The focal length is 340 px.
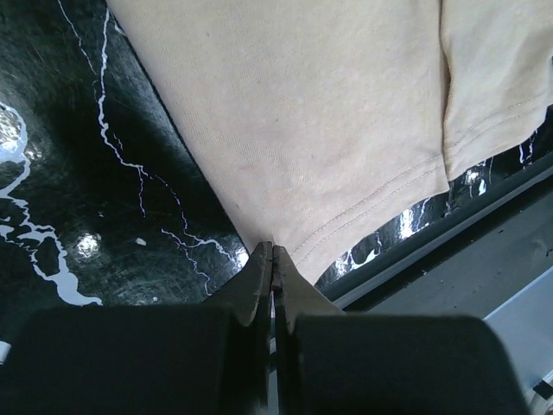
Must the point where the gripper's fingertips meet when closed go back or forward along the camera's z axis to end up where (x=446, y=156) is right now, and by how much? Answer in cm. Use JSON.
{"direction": "forward", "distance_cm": 3.8}

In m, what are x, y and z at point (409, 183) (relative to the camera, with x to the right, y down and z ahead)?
(0.071, -0.015, 0.181)

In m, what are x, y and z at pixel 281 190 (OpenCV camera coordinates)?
(0.001, -0.009, 0.147)

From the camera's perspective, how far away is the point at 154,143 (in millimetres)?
118

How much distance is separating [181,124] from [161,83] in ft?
0.047

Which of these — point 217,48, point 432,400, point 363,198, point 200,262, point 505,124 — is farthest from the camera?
point 505,124

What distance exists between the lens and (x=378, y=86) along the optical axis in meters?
0.147

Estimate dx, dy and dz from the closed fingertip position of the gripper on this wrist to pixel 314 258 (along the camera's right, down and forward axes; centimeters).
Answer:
(2.0, 0.5, 2.1)

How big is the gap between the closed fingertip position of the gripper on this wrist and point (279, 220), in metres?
0.016

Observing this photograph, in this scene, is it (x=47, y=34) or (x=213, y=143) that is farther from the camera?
(x=213, y=143)

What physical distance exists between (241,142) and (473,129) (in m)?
0.141

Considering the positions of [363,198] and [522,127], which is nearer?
[363,198]

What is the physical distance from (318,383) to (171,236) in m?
0.116

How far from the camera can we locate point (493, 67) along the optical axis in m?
0.176

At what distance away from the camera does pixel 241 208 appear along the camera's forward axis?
0.141 m

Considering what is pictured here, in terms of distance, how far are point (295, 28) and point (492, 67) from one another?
12.0 cm

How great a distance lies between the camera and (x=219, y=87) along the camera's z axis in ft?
0.385

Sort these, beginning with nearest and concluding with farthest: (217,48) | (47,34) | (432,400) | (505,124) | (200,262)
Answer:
1. (432,400)
2. (47,34)
3. (217,48)
4. (200,262)
5. (505,124)

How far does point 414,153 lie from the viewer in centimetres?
17.6

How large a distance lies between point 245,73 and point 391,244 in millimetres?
142

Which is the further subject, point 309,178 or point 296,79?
point 309,178

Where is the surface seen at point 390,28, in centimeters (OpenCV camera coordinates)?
(4.7, -7.6, 13.8)

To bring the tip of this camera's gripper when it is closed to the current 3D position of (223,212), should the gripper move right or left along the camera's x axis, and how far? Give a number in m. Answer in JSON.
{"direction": "left", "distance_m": 0.021}

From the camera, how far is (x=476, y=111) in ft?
0.610

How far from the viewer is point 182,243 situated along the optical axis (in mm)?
141

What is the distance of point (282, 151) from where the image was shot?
0.139 metres
